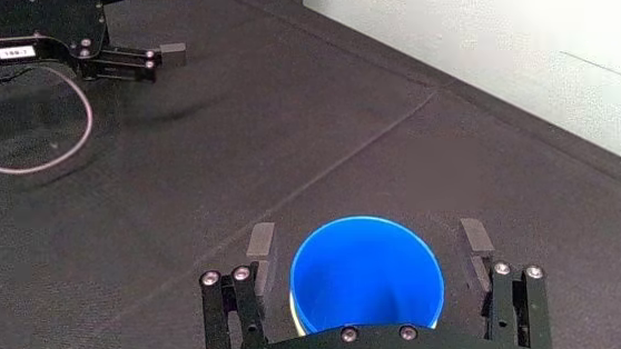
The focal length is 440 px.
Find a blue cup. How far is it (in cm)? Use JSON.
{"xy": [363, 270], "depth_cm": 22.1}
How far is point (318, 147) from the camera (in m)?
0.388
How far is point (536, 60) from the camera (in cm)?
69.0
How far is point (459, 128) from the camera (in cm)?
41.8
